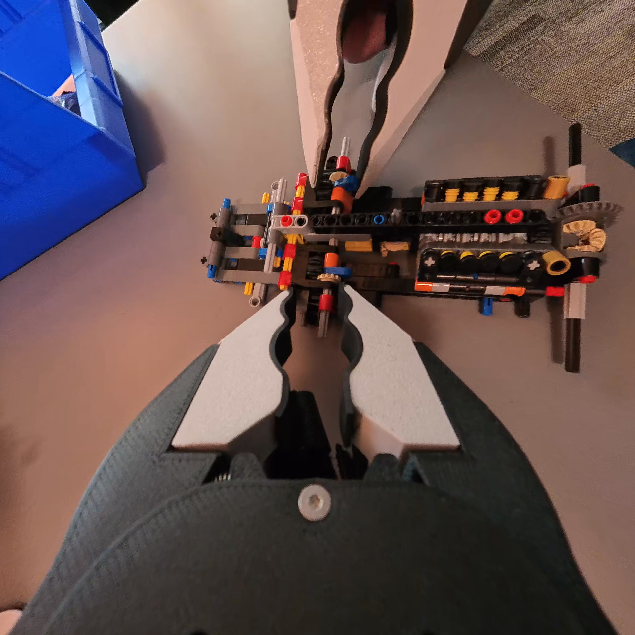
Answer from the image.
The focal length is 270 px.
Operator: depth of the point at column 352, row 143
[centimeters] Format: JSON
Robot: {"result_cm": 18.5}
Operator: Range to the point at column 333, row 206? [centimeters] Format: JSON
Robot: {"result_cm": 14.5}
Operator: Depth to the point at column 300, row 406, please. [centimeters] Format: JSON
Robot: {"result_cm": 15.2}
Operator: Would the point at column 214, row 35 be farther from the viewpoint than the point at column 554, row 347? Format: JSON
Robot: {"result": true}
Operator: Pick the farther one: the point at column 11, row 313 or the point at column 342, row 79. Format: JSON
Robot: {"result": "point at column 11, row 313"}
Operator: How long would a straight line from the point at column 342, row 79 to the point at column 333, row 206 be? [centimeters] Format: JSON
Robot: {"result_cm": 5.4}
